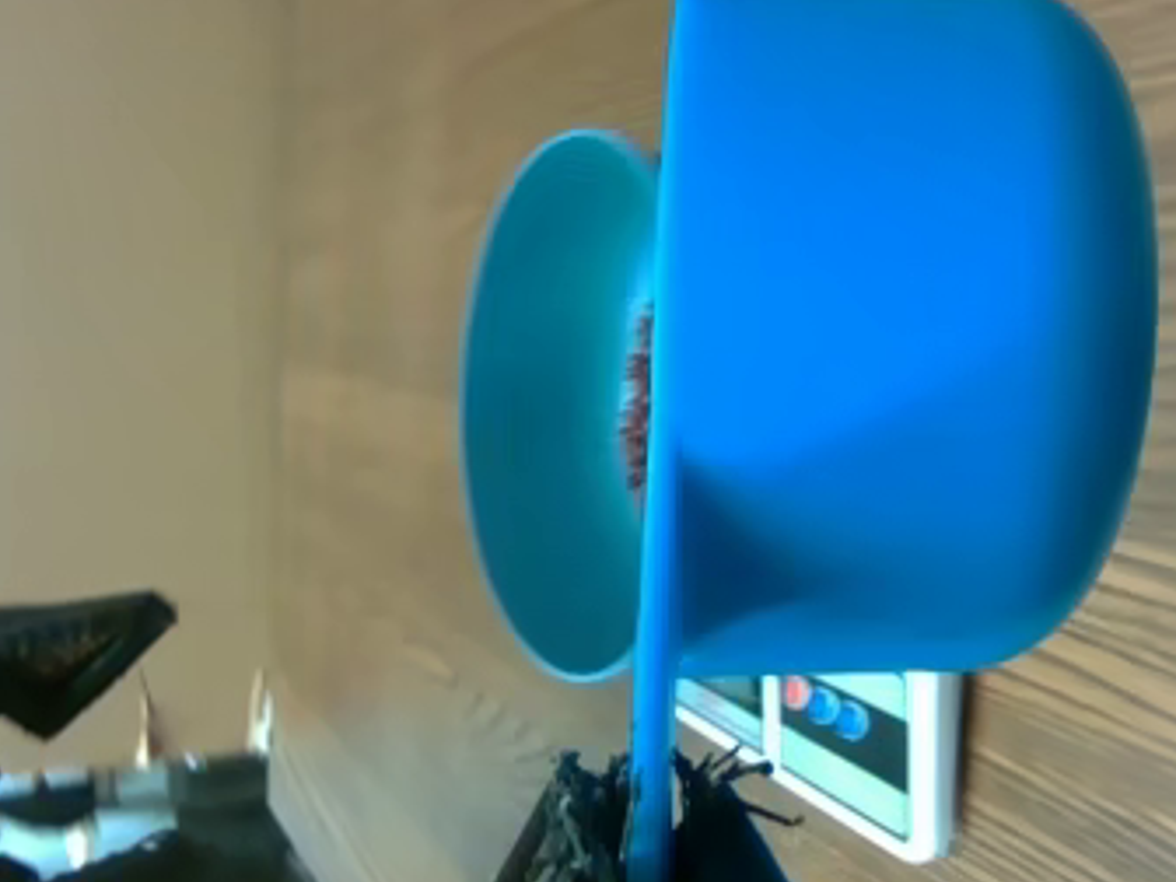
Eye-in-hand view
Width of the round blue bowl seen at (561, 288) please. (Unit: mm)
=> 60 millimeters
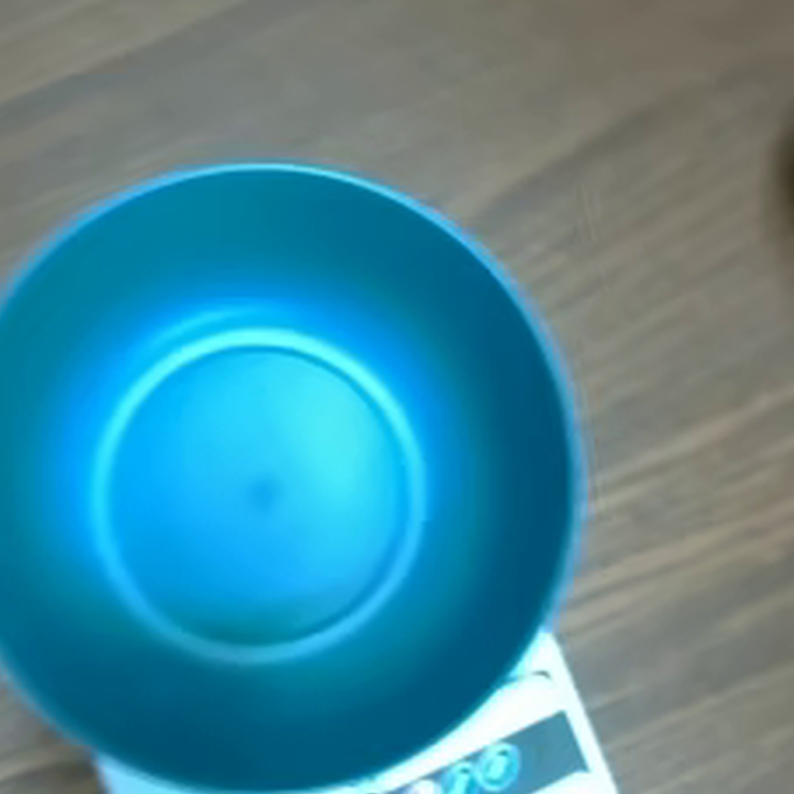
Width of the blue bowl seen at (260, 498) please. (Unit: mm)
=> 169 millimeters
